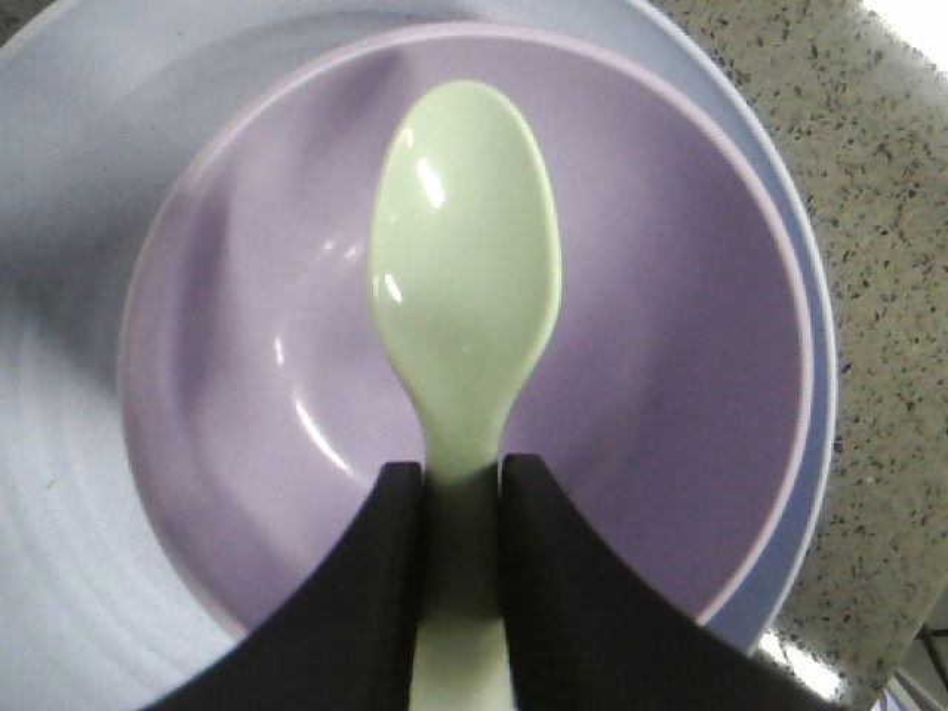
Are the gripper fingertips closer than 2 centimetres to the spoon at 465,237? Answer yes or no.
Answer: No.
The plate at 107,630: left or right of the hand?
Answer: left
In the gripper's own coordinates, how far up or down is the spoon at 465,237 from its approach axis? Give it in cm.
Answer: 4 up
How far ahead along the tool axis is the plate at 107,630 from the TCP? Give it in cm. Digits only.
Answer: 4
